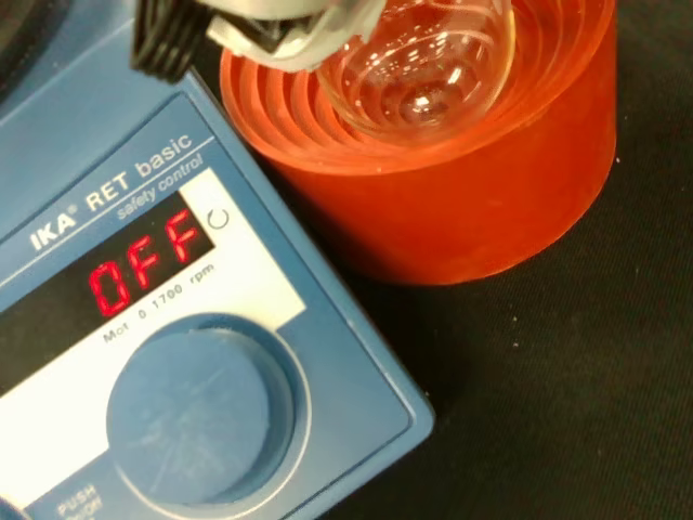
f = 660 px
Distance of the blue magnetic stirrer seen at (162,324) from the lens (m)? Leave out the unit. 0.138
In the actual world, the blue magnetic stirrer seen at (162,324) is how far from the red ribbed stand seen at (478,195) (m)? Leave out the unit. 0.072
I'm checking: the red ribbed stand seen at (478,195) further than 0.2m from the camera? No
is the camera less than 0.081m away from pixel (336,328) No
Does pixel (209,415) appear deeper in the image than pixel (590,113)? No
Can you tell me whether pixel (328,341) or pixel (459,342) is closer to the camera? pixel (328,341)
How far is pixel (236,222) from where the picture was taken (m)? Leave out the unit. 0.141
